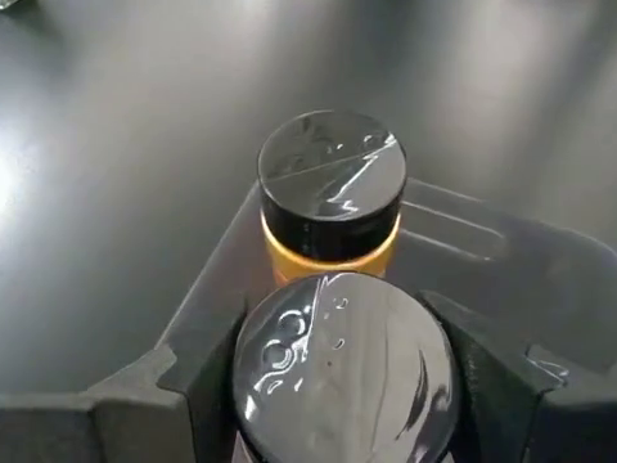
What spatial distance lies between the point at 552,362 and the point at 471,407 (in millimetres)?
16

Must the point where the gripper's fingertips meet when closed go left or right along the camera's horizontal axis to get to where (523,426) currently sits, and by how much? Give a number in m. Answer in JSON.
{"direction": "right", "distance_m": 0.024}

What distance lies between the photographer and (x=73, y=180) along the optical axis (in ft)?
0.835

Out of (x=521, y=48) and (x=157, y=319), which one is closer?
(x=157, y=319)

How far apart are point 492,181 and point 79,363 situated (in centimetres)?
24.8

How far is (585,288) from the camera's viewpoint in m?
0.218

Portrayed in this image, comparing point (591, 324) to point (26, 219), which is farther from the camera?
point (26, 219)

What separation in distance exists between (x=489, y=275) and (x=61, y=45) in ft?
1.166

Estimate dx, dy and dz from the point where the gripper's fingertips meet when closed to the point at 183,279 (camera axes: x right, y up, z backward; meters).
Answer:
(-0.074, -0.006, -0.111)

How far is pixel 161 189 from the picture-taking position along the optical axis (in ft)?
0.823

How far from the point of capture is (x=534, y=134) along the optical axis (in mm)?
274

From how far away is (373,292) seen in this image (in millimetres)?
83

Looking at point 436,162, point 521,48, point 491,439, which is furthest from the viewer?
point 521,48

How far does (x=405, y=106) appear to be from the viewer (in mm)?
287

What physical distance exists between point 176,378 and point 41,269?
0.206 meters

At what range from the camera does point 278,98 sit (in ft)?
0.956

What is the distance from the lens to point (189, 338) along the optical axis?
7.6 centimetres

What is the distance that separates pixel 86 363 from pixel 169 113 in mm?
170

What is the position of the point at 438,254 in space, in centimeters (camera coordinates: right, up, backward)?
(7.1, -1.2, -22.9)

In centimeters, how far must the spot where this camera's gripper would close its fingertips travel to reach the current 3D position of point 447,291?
12.6

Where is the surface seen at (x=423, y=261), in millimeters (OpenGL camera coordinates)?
(62, -16, -226)

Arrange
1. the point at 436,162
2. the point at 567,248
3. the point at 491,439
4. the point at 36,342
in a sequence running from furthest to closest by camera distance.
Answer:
the point at 436,162 > the point at 567,248 > the point at 36,342 > the point at 491,439

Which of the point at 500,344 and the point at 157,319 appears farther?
the point at 157,319

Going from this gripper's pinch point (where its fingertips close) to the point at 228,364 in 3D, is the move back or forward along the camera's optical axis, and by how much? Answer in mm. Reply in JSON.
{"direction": "back", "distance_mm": 34}

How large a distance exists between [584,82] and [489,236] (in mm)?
157

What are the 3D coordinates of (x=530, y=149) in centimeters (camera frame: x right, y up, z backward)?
(14.0, 5.2, -26.7)

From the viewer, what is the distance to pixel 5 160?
0.263 m
